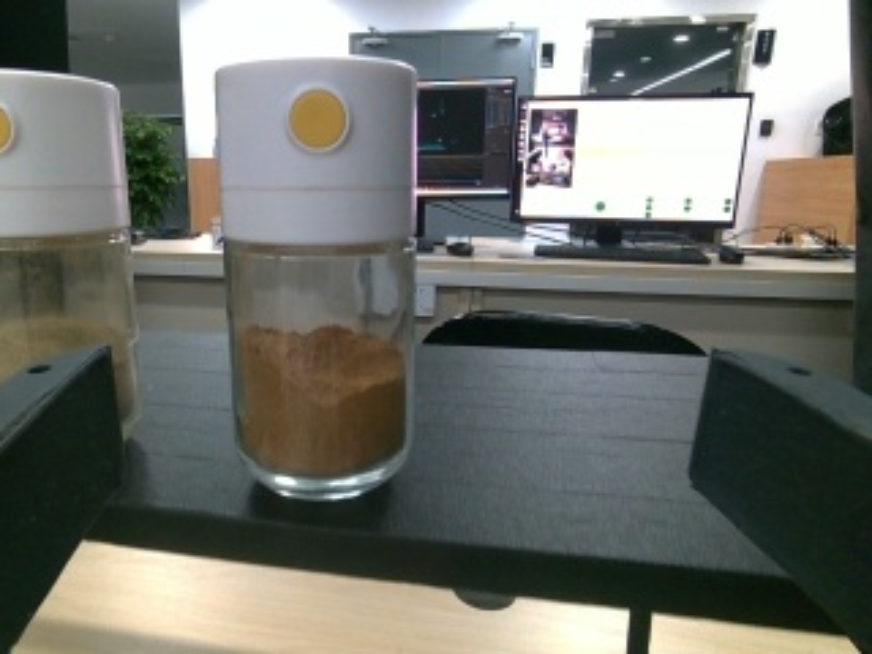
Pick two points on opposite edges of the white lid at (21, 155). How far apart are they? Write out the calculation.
Real span ~ 4.7 cm
Endpoints: (21, 72), (21, 235)
Span in the image = 235 - 72 = 163 px
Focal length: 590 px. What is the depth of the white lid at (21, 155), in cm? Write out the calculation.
Distance = focal length * real span / span in the image = 590 * 4.7 / 163 = 17.0 cm
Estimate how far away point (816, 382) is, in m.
0.078
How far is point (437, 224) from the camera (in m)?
2.111
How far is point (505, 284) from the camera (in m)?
1.497
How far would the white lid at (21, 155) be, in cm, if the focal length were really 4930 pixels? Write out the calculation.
Distance = focal length * real span / span in the image = 4930 * 4.7 / 163 = 142.2 cm
